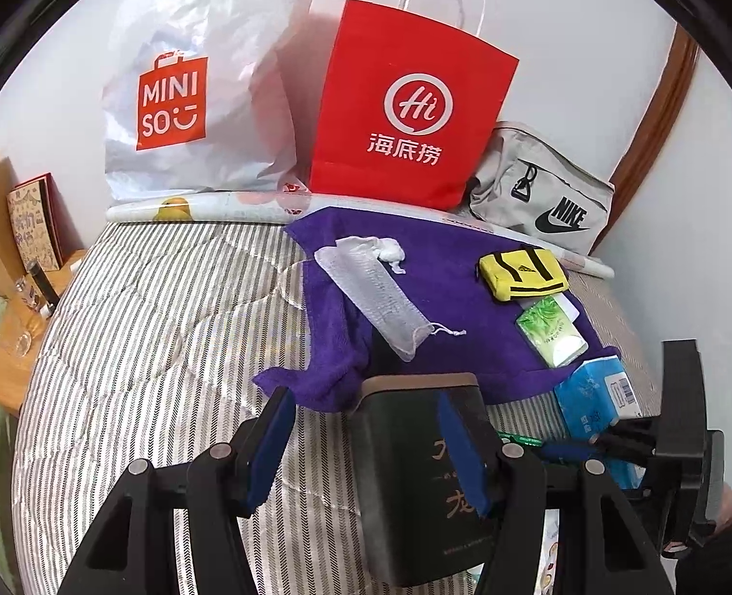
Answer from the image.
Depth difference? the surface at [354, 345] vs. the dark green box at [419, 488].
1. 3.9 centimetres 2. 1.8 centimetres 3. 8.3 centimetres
3.
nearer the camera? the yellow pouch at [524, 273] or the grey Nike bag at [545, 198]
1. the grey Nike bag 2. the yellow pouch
2.
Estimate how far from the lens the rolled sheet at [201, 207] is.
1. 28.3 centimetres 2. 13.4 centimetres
1.
